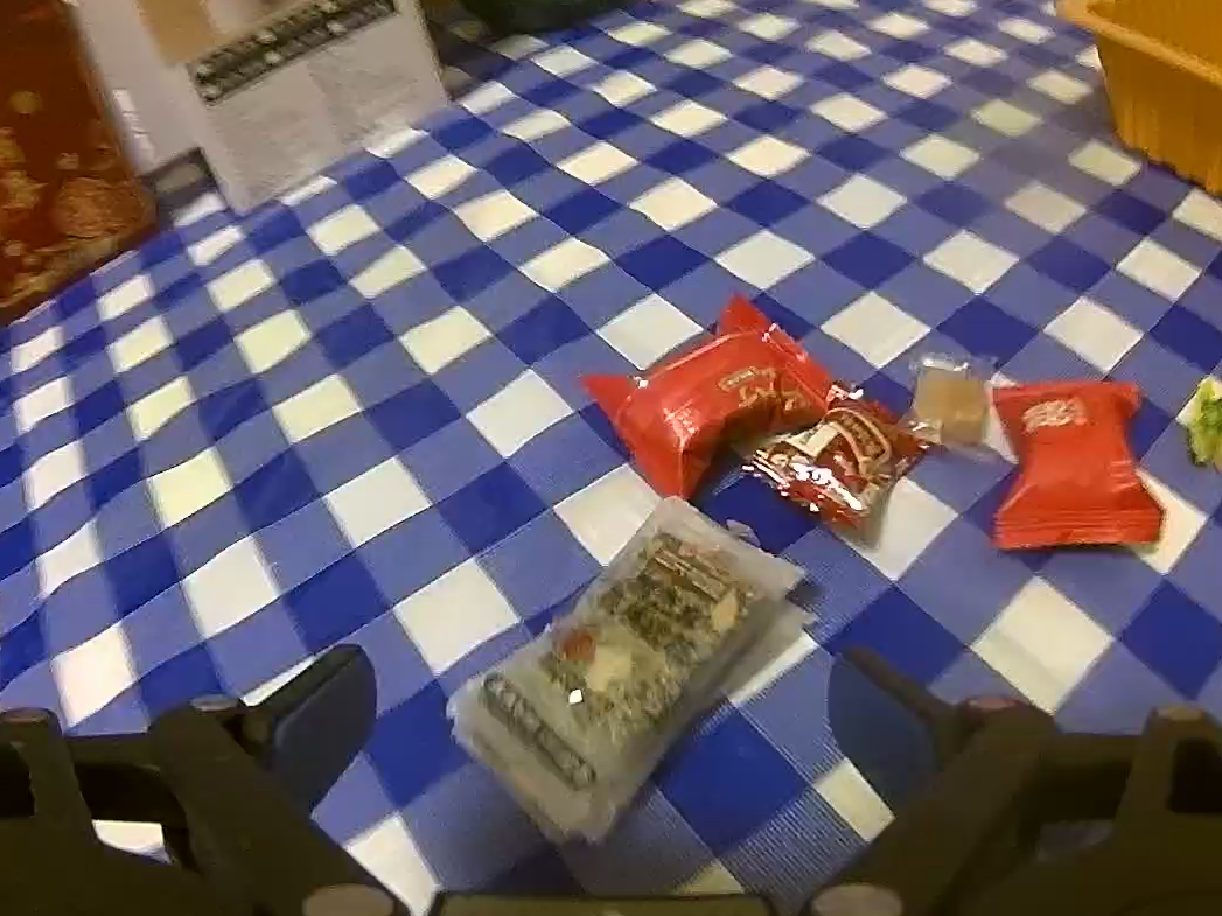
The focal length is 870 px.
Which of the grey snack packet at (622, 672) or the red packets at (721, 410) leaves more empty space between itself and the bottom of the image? the red packets
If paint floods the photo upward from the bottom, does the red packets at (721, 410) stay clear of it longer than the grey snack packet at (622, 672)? yes
